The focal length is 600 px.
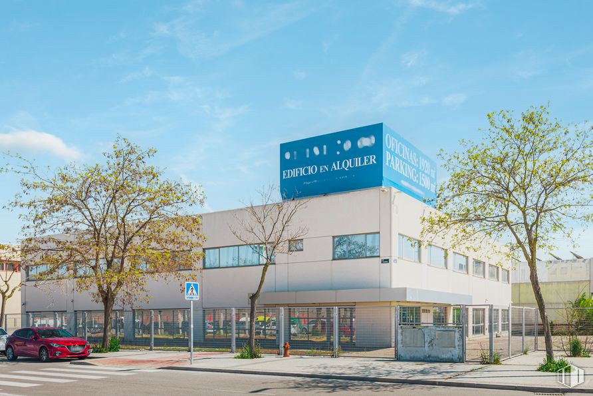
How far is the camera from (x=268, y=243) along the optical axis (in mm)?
33844

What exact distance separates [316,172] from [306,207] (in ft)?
13.6

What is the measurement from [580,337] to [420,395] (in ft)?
46.4

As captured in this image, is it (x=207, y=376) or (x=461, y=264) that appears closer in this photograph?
(x=207, y=376)

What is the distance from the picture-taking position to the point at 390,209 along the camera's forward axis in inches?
1221

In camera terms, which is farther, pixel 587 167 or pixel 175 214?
pixel 175 214

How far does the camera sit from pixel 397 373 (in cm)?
1862

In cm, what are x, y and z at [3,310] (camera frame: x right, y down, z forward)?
(-1785, 685, 3666)

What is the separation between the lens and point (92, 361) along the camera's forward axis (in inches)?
984

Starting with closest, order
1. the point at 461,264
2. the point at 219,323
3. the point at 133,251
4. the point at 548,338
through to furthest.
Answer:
1. the point at 548,338
2. the point at 133,251
3. the point at 219,323
4. the point at 461,264

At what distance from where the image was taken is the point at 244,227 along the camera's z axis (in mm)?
35656

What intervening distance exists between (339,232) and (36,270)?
2725 centimetres

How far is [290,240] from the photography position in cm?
2917

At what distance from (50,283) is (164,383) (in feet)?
99.5

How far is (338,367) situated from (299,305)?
13.5 meters

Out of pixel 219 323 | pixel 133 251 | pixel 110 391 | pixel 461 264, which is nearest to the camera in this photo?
pixel 110 391

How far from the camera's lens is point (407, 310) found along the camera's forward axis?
3250 cm

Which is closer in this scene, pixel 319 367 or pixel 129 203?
pixel 319 367

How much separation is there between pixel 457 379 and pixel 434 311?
69.0 ft

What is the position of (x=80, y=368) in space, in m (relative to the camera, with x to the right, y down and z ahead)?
(-8.14, 6.40, 22.61)

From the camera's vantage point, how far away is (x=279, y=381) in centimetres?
1753

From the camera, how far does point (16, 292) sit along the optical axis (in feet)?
226

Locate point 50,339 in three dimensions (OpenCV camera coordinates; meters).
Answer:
(-10.40, 5.97, 25.45)
